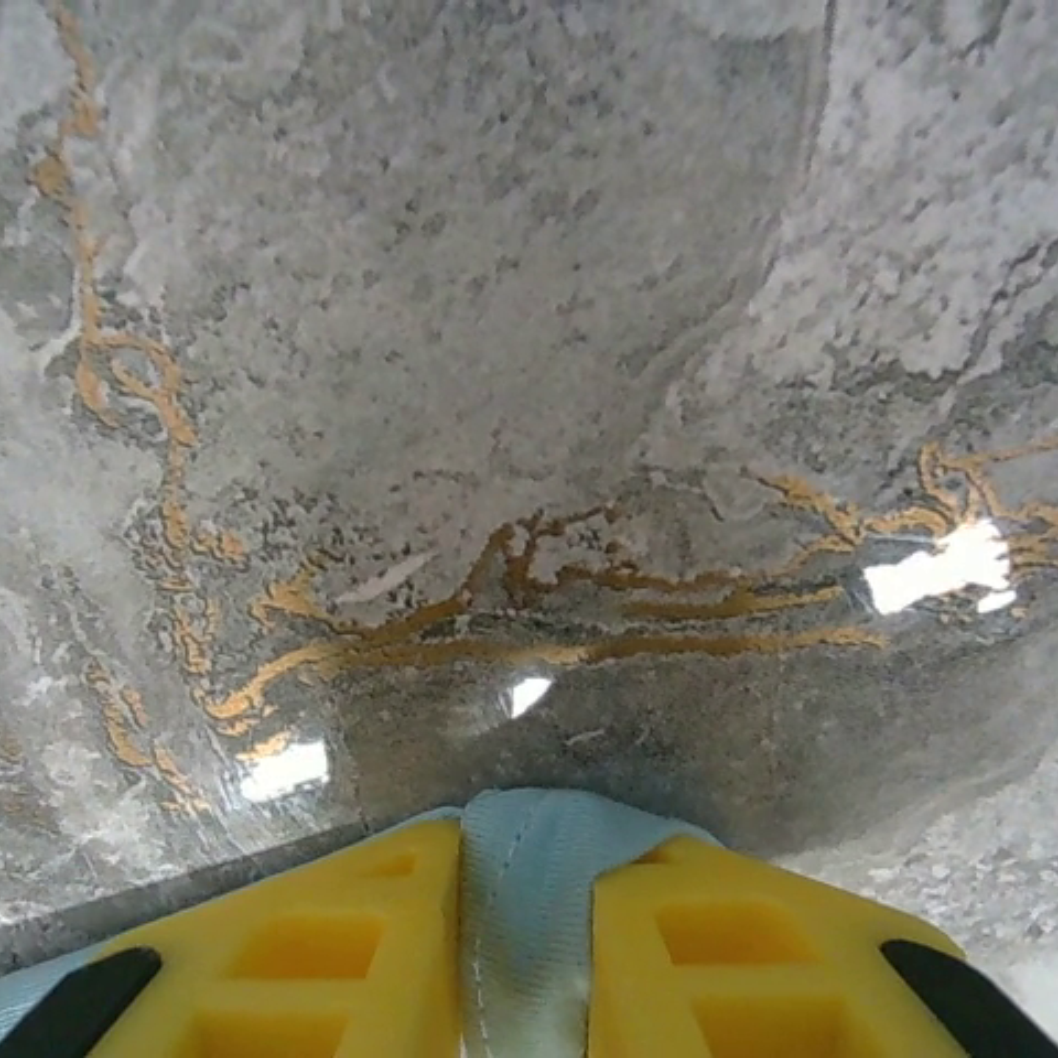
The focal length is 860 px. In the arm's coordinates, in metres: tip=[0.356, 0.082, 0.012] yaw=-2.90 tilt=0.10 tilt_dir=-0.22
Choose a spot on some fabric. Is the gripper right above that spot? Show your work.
Fabric: pixel (538, 847)
Going straight down, the gripper lands at: (519, 855)
Error right in the picture ≈ 0.003 m
Error up in the picture ≈ 0.008 m
Picture right, in the arm's axes = (cos(yaw), sin(yaw)) = (cos(-2.90), sin(-2.90)) = (-0.971, -0.239)
Picture up, in the arm's axes = (-sin(yaw), cos(yaw)) = (0.239, -0.971)
Move = error right × picture right + error up × picture up = 0.003 × (-0.971, -0.239) + 0.008 × (0.239, -0.971) = (-0.001, -0.008) m
Goal = tip + move = (0.356, 0.082) + (-0.001, -0.008) = (0.355, 0.074) m
Length of the move = √((-0.001)² + (-0.008)²) = 0.008 m
Lined up (within 0.02 m)? 0.008 < 0.02, so yes
